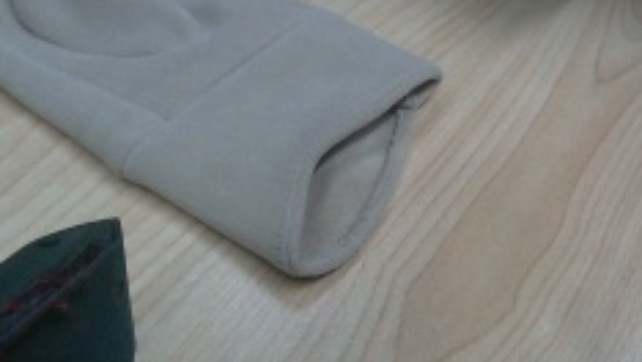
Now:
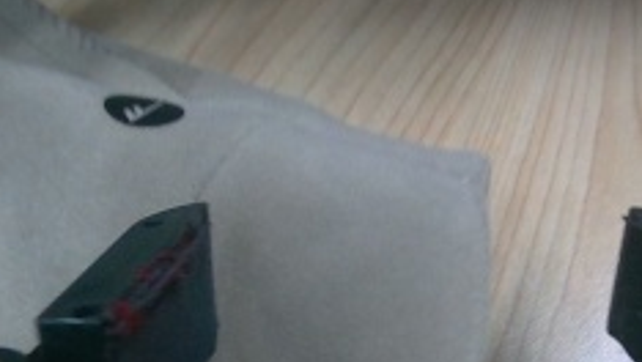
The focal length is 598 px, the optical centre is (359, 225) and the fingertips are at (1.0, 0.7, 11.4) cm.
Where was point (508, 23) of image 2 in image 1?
out of view
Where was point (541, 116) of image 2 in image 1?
[519, 59]
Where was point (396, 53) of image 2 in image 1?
out of view
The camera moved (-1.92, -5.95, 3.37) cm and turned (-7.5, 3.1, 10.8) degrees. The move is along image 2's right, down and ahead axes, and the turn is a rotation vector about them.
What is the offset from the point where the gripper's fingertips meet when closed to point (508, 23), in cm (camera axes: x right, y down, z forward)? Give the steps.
Same point in image 1: out of view, so can't triangulate
Depth by eye ≈ 17.6 cm
Right of the camera = (x - centre x) * depth / focal length = (508 - 359) * 17.6 / 598 = 4.4 cm
Down from the camera = (y - centre y) * depth / focal length = (23 - 225) * 17.6 / 598 = -5.9 cm
From the fingertips = (right, down, depth) - fingertips = (4.4, -5.9, 17.6) - (1.0, 0.7, 11.4) = (3.4, -6.6, 6.2) cm
Between the fingers? no
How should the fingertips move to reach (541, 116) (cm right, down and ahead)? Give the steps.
Same point in image 1: (519, 59)
Lens distortion: small
Without the rotation = (519, 59) rotated by (7.5, -3.1, -10.8) degrees = (449, -52)
Parallax in y = -52 - 116 = -168 px
Pixels from centre = -52 - 225 = -277 px
Depth = (focal length * move down - pixels from centre * move ahead) / parallax = (598 * (-5.95) - (-277) * 3.37) / (-168) = (-3558.1 - (-933.49)) / (-168) = -2624.61 / (-168) = 15.6 cm
Right of the camera = (x - centre x) * depth / focal length = (541 - 359) * 15.6 / 598 = 4.7 cm
Down from the camera = (y - centre y) * depth / focal length = (116 - 225) * 15.6 / 598 = -2.8 cm
From the fingertips = (right, down, depth) - fingertips = (4.7, -2.8, 15.6) - (1.0, 0.7, 11.4) = (3.7, -3.5, 4.2) cm
Between the fingers? no
